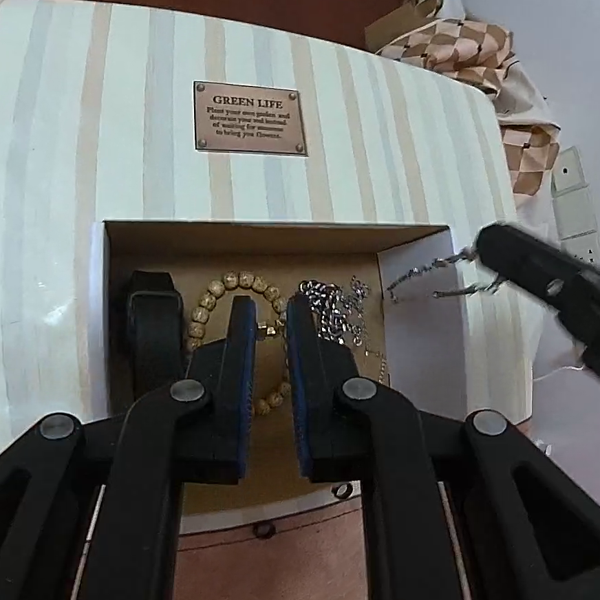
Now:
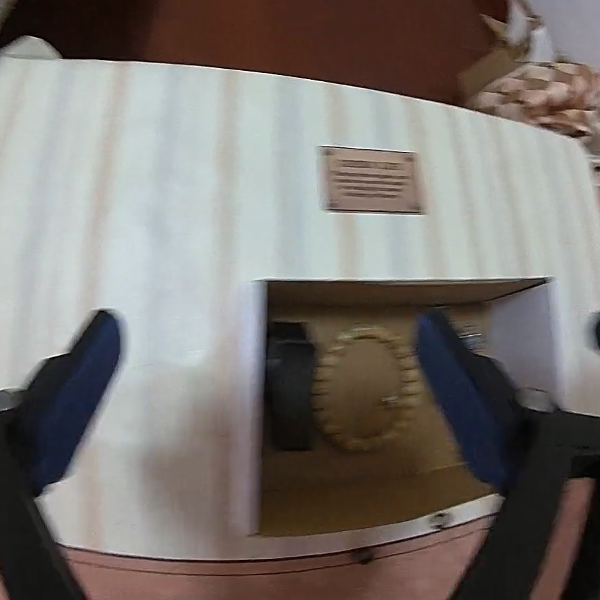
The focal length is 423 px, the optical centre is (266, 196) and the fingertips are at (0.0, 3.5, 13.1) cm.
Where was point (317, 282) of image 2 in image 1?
[177, 223]
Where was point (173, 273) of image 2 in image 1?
[30, 217]
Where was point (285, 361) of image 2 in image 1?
[137, 314]
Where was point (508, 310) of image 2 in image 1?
[403, 260]
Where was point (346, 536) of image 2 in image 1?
[235, 513]
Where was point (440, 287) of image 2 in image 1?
[320, 232]
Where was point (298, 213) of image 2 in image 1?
[167, 152]
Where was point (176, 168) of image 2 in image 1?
[40, 104]
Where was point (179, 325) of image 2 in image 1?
[34, 275]
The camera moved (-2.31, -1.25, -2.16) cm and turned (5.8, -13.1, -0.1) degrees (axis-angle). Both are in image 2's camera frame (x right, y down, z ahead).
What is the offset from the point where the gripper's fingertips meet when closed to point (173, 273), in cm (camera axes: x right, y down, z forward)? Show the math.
Match in image 1: (30, 217)
Lens distortion: too large to triangulate
Depth by eye ≈ 25.1 cm
Right of the camera ≈ -5.7 cm
Down from the camera ≈ 4.7 cm
From the fingertips = (right, down, depth) - fingertips = (-5.7, 4.7, 25.1) - (0.0, 3.5, 13.1) = (-5.7, 1.2, 12.0) cm
Between the fingers? no
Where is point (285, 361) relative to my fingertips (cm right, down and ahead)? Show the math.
Match in image 1: (137, 314)
Lens distortion: too large to triangulate
Depth by eye ≈ 19.3 cm
Right of the camera ≈ 0.9 cm
Down from the camera ≈ 7.9 cm
From the fingertips = (right, down, depth) - fingertips = (0.9, 7.9, 19.3) - (0.0, 3.5, 13.1) = (0.9, 4.4, 6.2) cm
Between the fingers? no
